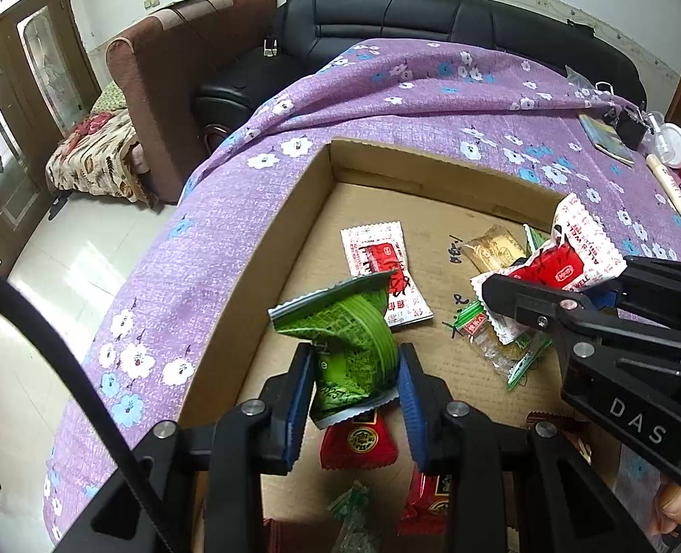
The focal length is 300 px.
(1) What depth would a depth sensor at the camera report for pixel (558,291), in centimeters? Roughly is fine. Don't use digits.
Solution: Nine centimetres
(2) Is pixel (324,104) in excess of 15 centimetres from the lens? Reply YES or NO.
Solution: YES
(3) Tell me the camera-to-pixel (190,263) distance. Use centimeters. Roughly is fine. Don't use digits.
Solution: Eighteen centimetres
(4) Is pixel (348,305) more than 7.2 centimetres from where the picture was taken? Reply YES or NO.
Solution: YES
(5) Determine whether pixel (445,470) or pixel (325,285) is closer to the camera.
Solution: Pixel (445,470)
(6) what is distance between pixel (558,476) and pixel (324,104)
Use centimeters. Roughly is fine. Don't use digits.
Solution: Thirty-two centimetres
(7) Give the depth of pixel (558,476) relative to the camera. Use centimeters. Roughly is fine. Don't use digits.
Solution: Four centimetres
